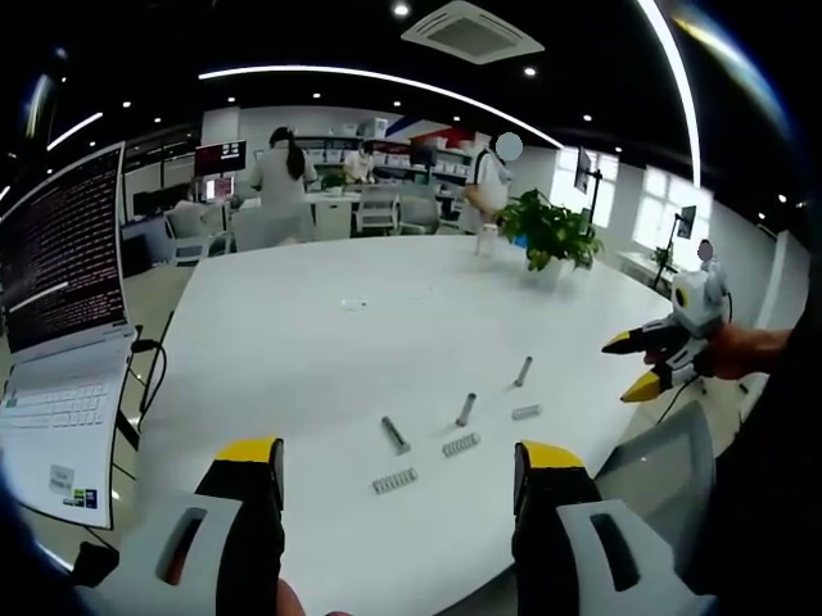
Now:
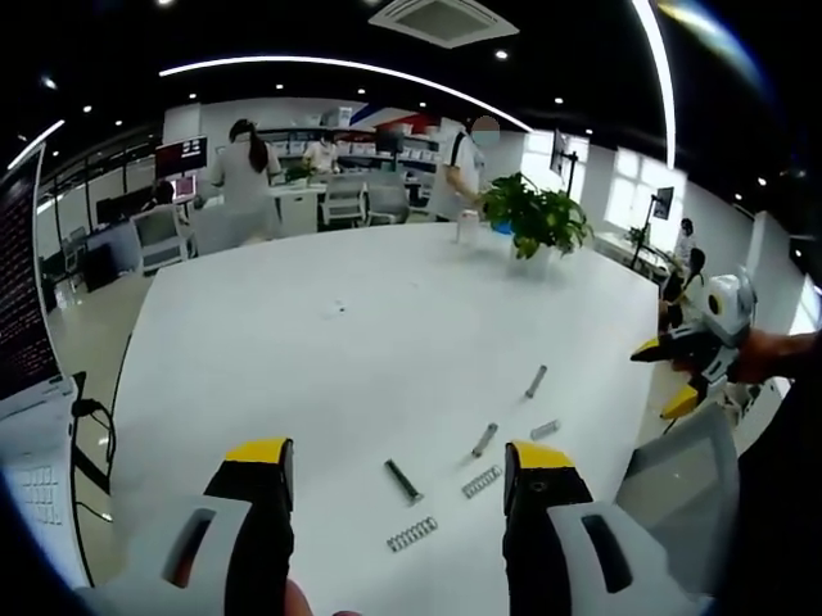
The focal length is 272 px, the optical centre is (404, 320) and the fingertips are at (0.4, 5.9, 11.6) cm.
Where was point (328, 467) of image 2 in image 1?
[332, 422]
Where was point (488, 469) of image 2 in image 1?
[468, 435]
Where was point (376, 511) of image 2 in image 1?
[367, 457]
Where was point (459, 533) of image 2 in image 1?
[435, 485]
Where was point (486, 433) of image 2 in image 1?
[466, 401]
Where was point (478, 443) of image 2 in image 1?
[461, 412]
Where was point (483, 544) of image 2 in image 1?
[456, 499]
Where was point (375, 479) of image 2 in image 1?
[371, 431]
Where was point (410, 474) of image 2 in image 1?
[401, 429]
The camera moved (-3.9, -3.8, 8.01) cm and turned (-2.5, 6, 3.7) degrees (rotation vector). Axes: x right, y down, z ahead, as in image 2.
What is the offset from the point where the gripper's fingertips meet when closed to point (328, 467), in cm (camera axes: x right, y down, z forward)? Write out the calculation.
Same point in image 1: (332, 422)
Lens distortion: too large to triangulate
Estimated depth ~ 27.0 cm
Right of the camera ~ -8.7 cm
Down from the camera ~ 16.9 cm
Offset = (right, down, depth) - fingertips = (-8.7, 16.9, 27.0) - (0.4, 5.9, 11.6) = (-9.1, 11.0, 15.4) cm
If I closed now, would that point be between the fingertips? no
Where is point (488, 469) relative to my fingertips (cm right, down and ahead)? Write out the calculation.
Same point in image 1: (468, 435)
Lens distortion: too large to triangulate
Estimated depth ~ 28.3 cm
Right of the camera ~ 10.3 cm
Down from the camera ~ 18.0 cm
Offset = (right, down, depth) - fingertips = (10.3, 18.0, 28.3) - (0.4, 5.9, 11.6) = (9.9, 12.1, 16.7) cm
If I closed now, would that point be between the fingertips? no
